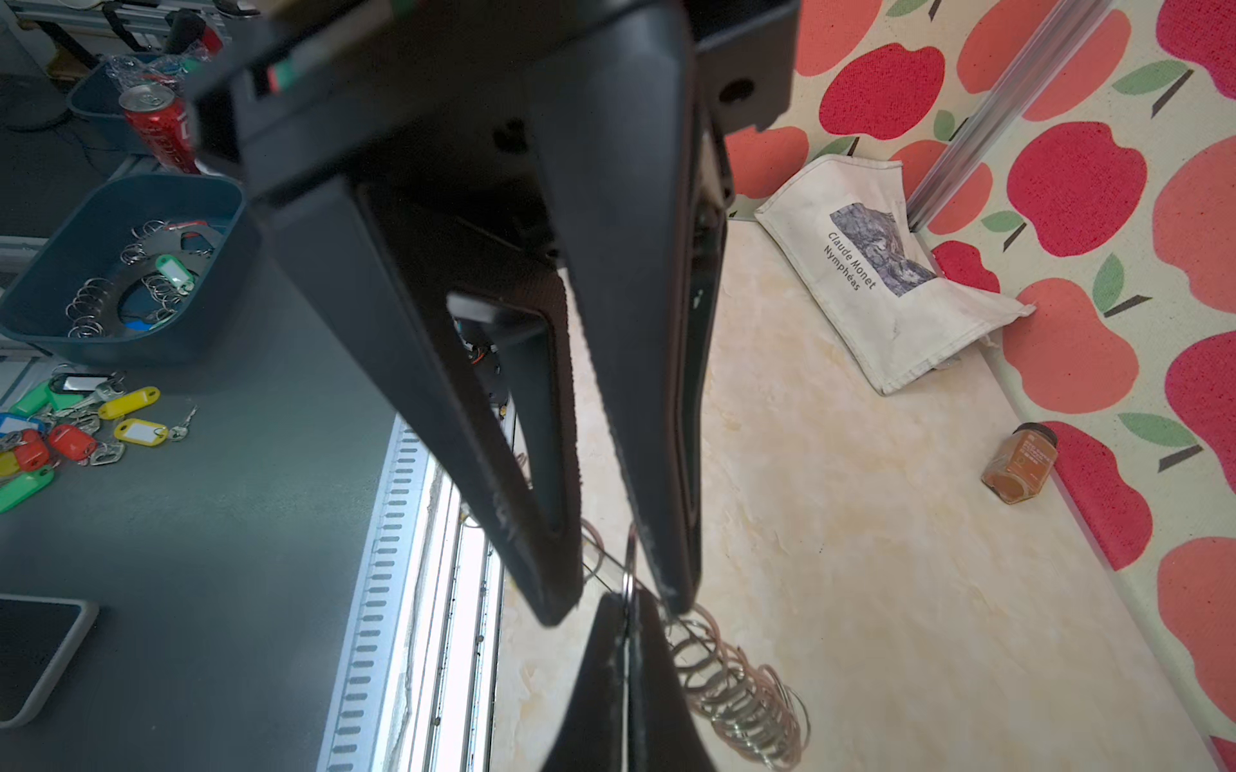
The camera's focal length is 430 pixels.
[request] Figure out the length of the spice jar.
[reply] Approximately 11.2 centimetres.
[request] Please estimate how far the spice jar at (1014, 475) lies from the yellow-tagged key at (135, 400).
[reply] Approximately 99.7 centimetres.
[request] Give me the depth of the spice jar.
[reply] Approximately 52.2 centimetres.
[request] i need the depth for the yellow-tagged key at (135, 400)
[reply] Approximately 46.0 centimetres.
